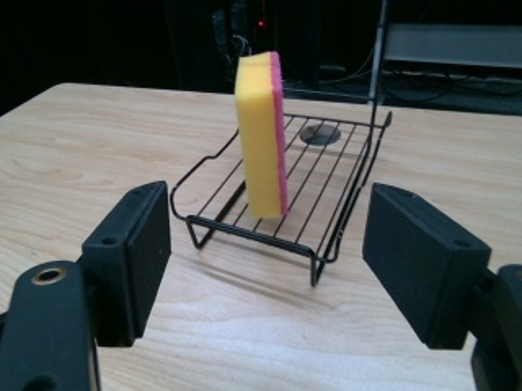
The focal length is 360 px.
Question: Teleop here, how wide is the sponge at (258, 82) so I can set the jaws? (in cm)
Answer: 2.9

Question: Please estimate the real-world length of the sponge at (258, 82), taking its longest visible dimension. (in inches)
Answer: 4.8

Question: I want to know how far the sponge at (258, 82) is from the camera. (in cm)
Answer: 22.9

